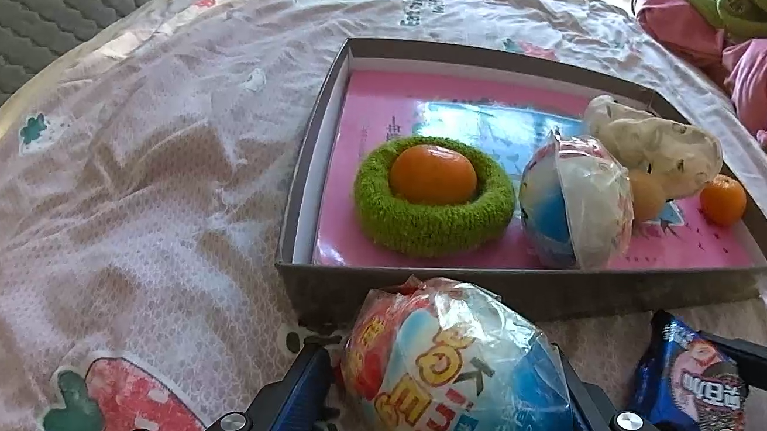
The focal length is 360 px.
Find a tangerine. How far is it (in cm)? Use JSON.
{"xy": [433, 174], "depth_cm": 15.3}
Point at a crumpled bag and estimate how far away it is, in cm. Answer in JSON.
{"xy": [652, 140], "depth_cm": 17.1}
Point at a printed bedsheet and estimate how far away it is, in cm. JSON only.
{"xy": [148, 181], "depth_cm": 16.2}
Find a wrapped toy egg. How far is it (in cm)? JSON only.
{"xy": [458, 380], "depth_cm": 7.7}
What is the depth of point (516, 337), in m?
0.088
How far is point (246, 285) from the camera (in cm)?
13.4
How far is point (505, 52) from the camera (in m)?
0.271
